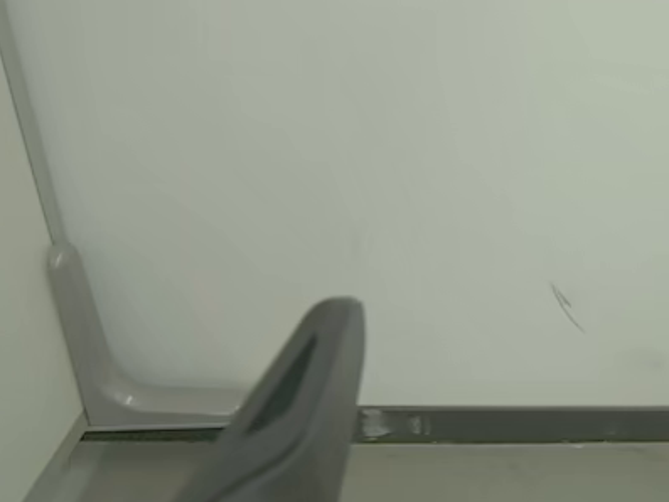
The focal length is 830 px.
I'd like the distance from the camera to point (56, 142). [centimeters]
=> Approx. 90.8 centimeters
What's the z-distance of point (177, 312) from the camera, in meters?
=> Approx. 0.971 meters
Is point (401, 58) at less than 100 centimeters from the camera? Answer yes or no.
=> Yes
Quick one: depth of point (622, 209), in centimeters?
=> Approx. 80.2 centimeters
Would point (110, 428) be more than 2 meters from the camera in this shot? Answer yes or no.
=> No
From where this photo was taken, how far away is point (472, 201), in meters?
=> Approx. 0.838 meters
